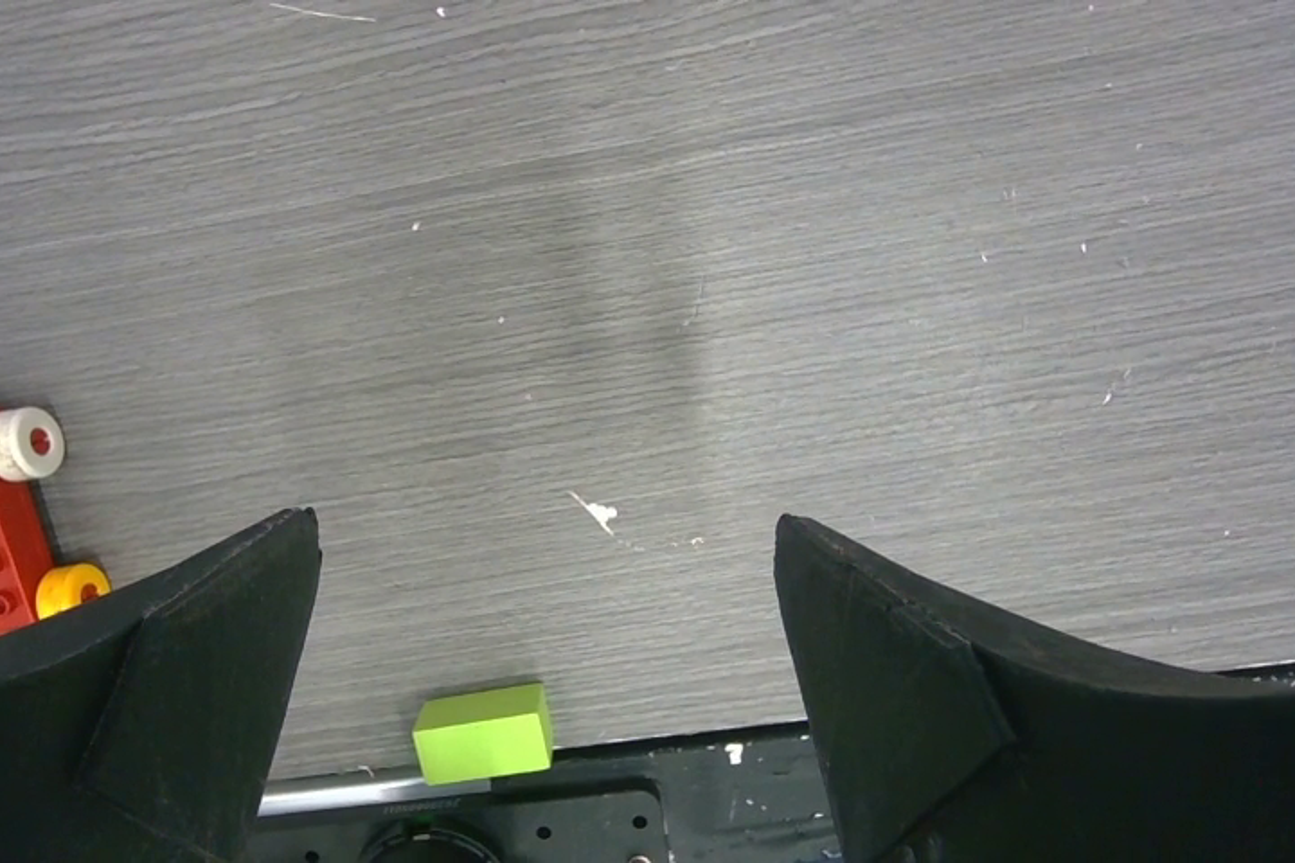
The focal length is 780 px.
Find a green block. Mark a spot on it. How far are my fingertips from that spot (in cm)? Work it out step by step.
Where the fingertips would meet: pixel (544, 529), depth: about 14.9 cm
Green block: pixel (481, 732), depth: about 29.7 cm
Forward = object depth - fingertip depth = 29.7 - 14.9 = 14.8 cm
Right of the fingertips: about -2.7 cm
Down from the fingertips: about 9.6 cm
Straight-line distance = sqrt(forward^2 + right^2 + down^2) = sqrt(14.8^2 + (-2.7)^2 + 9.6^2) = 17.8 cm
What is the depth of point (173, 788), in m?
0.09
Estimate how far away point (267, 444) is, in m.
0.30
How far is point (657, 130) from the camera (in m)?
0.27
